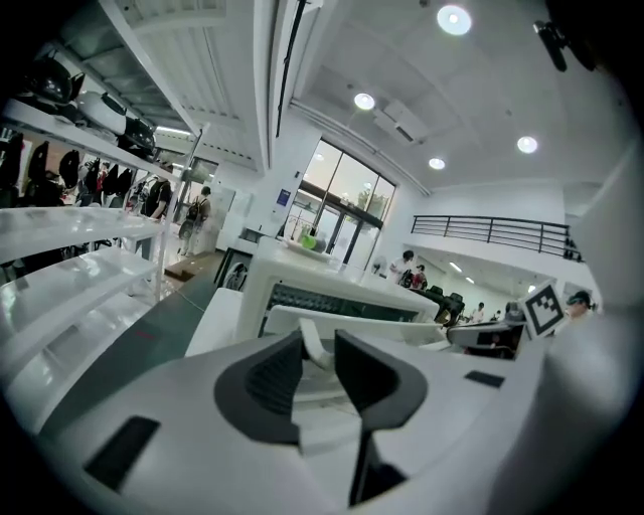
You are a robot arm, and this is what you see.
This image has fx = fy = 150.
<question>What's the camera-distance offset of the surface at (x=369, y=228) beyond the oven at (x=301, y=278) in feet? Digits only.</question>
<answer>17.8</answer>
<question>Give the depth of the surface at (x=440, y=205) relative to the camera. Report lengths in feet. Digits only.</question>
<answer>15.9</answer>
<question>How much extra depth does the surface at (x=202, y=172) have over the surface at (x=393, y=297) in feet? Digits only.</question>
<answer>10.3</answer>
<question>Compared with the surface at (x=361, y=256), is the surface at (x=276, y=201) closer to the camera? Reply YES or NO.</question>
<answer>YES</answer>
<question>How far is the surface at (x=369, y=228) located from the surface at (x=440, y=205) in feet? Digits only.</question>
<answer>10.0</answer>
